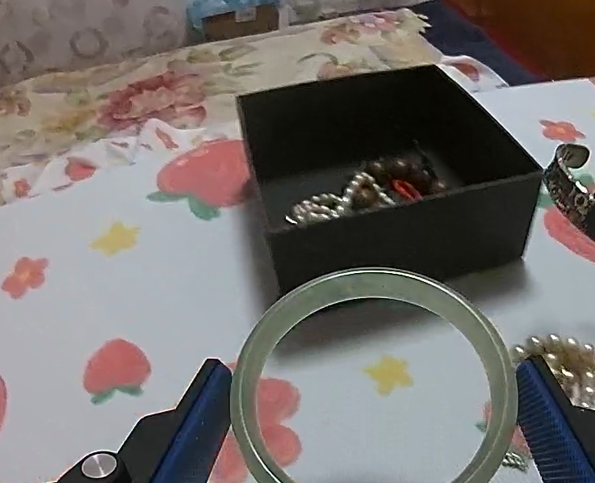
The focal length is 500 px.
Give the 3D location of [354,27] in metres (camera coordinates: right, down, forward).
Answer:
(0.146, -0.597, 1.295)

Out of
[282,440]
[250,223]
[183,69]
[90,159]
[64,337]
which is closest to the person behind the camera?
[282,440]

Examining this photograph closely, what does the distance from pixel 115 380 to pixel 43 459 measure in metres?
0.05

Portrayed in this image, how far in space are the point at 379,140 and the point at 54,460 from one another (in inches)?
10.29

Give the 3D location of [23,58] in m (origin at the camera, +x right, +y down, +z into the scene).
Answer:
(-1.181, -0.747, 1.766)

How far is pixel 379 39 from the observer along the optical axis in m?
1.23

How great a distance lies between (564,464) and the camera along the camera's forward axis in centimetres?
7.7

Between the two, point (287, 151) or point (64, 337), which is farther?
point (287, 151)

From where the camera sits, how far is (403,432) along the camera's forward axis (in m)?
0.18

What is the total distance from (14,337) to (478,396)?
0.786 ft

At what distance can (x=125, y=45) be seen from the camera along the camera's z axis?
1.89 meters

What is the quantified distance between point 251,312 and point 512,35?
1.93 m

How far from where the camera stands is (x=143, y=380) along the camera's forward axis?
8.48 inches

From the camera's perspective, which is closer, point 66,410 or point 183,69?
point 66,410

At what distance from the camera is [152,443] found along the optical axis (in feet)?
0.29

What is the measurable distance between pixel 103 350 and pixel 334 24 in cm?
128.6

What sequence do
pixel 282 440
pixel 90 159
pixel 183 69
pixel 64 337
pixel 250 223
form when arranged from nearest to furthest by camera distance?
pixel 282 440, pixel 64 337, pixel 250 223, pixel 90 159, pixel 183 69

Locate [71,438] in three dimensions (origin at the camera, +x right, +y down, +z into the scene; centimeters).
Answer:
(-10.5, 8.7, 19.5)

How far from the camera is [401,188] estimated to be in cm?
27.7

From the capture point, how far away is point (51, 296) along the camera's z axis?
262 millimetres

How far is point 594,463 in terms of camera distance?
0.07 m

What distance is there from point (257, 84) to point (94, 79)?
1.620 feet

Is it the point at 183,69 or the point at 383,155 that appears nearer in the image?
the point at 383,155
